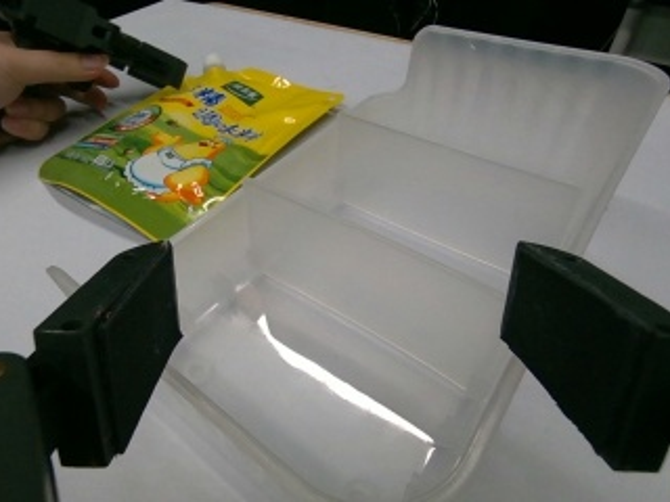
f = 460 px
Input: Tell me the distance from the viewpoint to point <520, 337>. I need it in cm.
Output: The camera is 10.0 centimeters from point <520, 337>.
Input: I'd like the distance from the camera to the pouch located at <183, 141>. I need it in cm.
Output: It's roughly 32.0 centimeters from the lens.
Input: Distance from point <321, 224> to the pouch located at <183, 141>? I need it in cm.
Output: Straight line: 18.0 centimeters.
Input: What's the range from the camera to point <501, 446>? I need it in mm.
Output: Around 184 millimeters.
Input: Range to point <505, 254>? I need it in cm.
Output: Around 23.9 centimeters.
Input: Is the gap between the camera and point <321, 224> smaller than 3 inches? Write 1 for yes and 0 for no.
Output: 0
